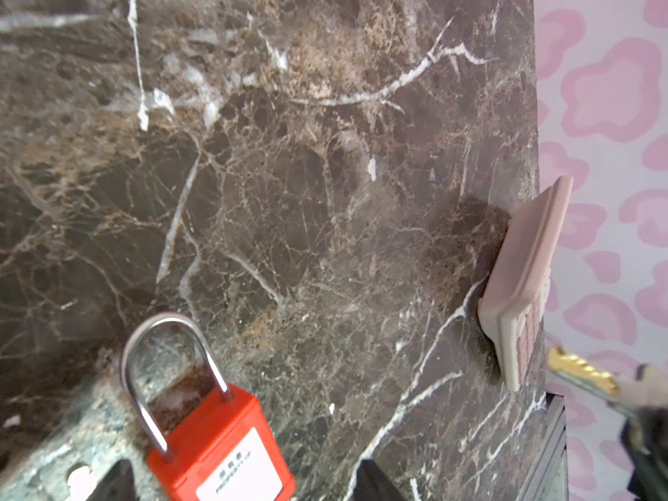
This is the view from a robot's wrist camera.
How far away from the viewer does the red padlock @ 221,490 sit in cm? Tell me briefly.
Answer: 11.5 centimeters or so.
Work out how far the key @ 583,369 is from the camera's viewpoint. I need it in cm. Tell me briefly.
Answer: 12.3 centimeters or so.
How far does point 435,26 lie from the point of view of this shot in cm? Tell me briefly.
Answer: Around 26.3 centimeters.
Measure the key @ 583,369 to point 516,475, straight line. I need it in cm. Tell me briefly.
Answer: Just about 38.8 centimeters.
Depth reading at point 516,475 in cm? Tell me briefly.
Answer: I'd estimate 44.0 centimeters.
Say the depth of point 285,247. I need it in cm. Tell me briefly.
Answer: 16.2 centimeters, roughly.
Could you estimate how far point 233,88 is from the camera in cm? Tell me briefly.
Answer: The camera is 13.9 centimeters from point 233,88.
